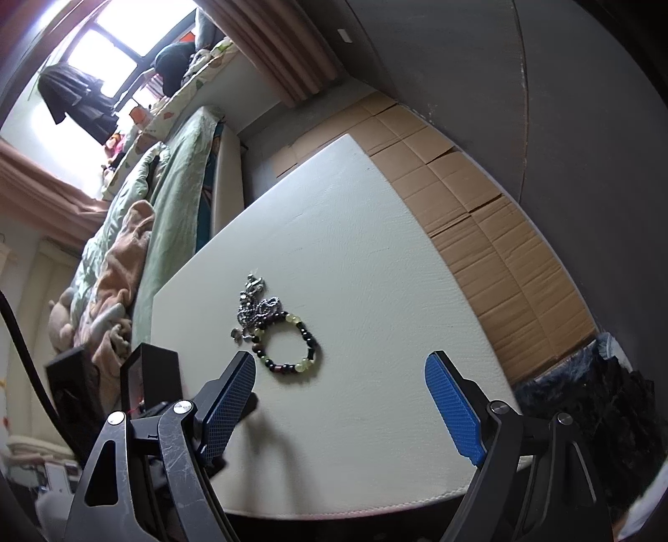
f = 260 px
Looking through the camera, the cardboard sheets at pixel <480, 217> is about 0.595 meters away.
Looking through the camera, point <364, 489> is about 0.136 meters away.
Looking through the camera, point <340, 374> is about 0.180 meters away.
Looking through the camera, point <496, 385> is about 0.123 meters away.
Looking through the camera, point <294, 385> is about 0.196 meters away.
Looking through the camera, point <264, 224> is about 0.288 meters away.
